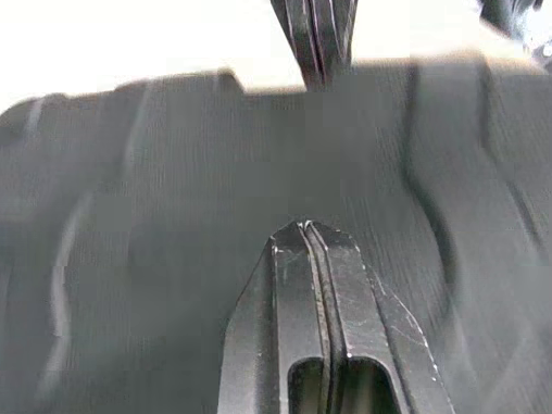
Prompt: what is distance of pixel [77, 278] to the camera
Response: 0.152 m from the camera.

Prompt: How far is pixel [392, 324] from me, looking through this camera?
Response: Somewhere near 0.068 m.

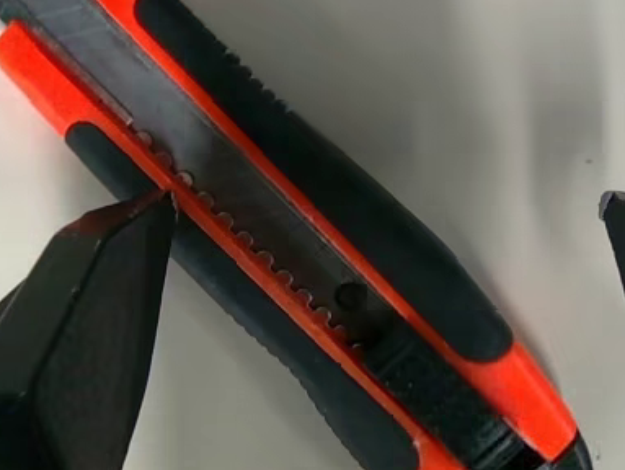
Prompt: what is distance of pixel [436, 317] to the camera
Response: 0.115 m from the camera.

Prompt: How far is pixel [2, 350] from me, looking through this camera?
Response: Somewhere near 0.065 m.

